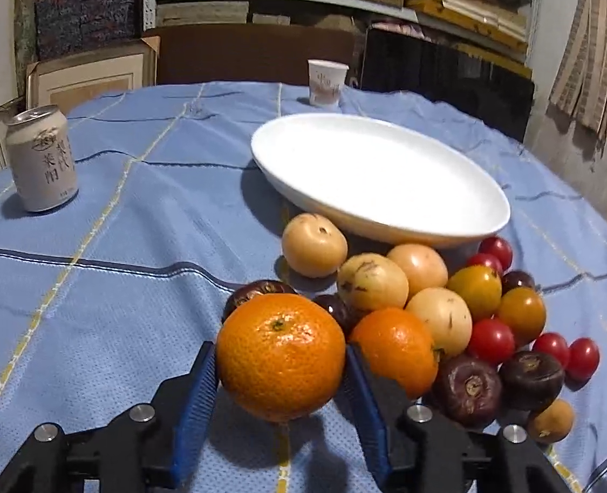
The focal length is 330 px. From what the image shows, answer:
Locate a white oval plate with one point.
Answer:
(472, 231)

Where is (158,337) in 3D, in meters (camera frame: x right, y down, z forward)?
(-0.077, 0.048, 0.159)

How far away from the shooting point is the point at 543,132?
1.41m

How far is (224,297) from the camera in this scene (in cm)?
18.5

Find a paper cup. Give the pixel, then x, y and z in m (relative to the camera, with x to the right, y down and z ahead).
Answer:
(325, 84), at (0.042, -0.285, 0.535)

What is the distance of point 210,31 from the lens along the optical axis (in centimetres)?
112.9

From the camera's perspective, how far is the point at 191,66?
1182 mm

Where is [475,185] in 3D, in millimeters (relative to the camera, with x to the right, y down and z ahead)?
(191, -69, 330)

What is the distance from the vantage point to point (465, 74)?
127.9 centimetres

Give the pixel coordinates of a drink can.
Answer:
(42, 159)

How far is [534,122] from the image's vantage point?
1446 millimetres

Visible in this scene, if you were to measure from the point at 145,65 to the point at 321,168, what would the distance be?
120.5 cm

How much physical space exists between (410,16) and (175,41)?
3.419 ft

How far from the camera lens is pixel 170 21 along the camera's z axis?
3.608ft

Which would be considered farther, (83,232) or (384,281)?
(83,232)

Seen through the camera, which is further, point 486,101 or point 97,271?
point 486,101

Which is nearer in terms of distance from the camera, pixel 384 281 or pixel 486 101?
pixel 384 281

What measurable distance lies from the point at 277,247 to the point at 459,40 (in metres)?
1.70

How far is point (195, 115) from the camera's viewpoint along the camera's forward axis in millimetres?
458

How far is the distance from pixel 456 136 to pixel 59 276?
63.9 cm
